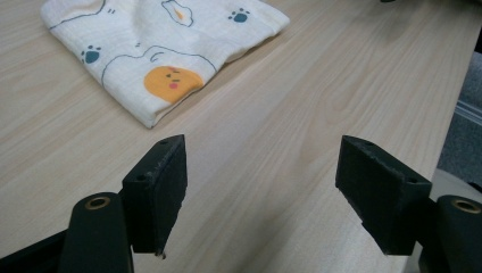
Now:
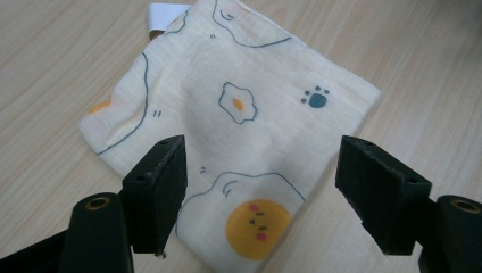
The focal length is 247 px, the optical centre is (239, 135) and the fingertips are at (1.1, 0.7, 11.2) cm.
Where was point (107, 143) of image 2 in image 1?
[62, 19]
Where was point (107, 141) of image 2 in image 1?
[62, 17]
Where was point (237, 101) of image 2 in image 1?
[178, 13]
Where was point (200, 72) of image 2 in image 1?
out of view
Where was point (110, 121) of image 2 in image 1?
[69, 2]
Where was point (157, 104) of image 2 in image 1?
[113, 4]
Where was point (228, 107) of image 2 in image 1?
[171, 13]
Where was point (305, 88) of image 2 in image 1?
[232, 10]
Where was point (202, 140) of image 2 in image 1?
[144, 28]
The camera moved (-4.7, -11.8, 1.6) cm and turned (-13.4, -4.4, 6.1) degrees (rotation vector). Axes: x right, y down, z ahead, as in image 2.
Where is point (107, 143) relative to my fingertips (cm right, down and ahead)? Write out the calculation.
In image 1: (62, 19)
Lens distortion: small
Without the rotation = (62, 19) rotated by (13.4, 4.4, -6.1) degrees = (52, -30)
Parallax in y = -30 − 143 = -173 px
Pixels from centre = -30 − 135 = -165 px
Depth = (focal length × move down − pixels from centre × move ahead) ÷ parallax = (247 × (-11.8) − (-165) × 1.6) ÷ (-173) = (-2914.6 − (-264)) ÷ (-173) = -2650.6 ÷ (-173) = 15.3 cm
Right of the camera = (x − centre x) × depth ÷ focal length = (107 − 239) × 15.3 ÷ 247 = -8.2 cm
Down from the camera = (y − centre y) × depth ÷ focal length = (143 − 135) × 15.3 ÷ 247 = 0.5 cm
From the fingertips = (right, down, depth) − fingertips = (-8.2, 0.5, 15.3) − (1.1, 0.7, 11.2) = (-9.3, -0.2, 4.1) cm
Between the fingers? no
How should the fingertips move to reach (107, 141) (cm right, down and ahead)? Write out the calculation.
In image 1: (62, 17)
Lens distortion: small
Without the rotation = (62, 17) rotated by (13.4, 4.4, -6.1) degrees = (52, -33)
Parallax in y = -33 − 141 = -174 px
Pixels from centre = -33 − 135 = -168 px
Depth = (focal length × move down − pixels from centre × move ahead) ÷ parallax = (247 × (-11.8) − (-168) × 1.6) ÷ (-174) = (-2914.6 − (-268.8)) ÷ (-174) = -2645.8 ÷ (-174) = 15.2 cm
Right of the camera = (x − centre x) × depth ÷ focal length = (107 − 239) × 15.2 ÷ 247 = -8.1 cm
Down from the camera = (y − centre y) × depth ÷ focal length = (141 − 135) × 15.2 ÷ 247 = 0.4 cm
From the fingertips = (right, down, depth) − fingertips = (-8.1, 0.4, 15.2) − (1.1, 0.7, 11.2) = (-9.2, -0.3, 4.0) cm
Between the fingers? no
